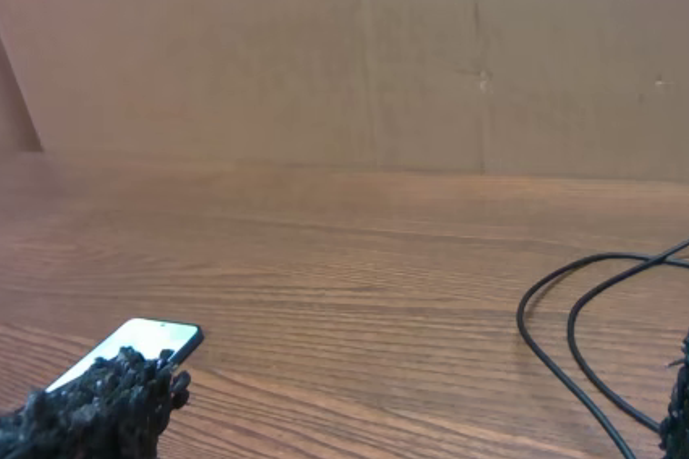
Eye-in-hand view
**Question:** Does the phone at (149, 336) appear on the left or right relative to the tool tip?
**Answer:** Left.

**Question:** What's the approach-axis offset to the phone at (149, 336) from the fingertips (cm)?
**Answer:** 25.1 centimetres.

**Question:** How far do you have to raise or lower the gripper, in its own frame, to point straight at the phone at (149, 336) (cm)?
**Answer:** 20.5 centimetres down.

